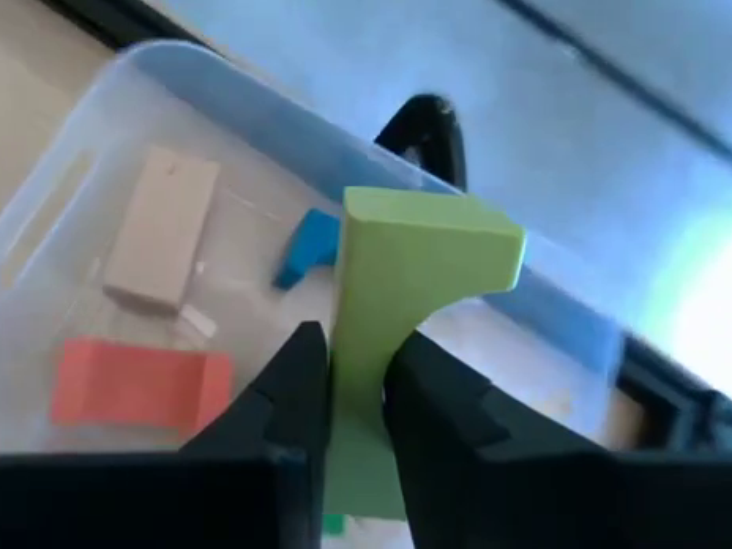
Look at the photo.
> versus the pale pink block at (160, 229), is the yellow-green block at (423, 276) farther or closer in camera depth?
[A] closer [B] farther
A
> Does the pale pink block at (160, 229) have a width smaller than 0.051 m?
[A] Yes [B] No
A
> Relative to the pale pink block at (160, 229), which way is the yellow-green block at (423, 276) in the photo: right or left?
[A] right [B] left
A
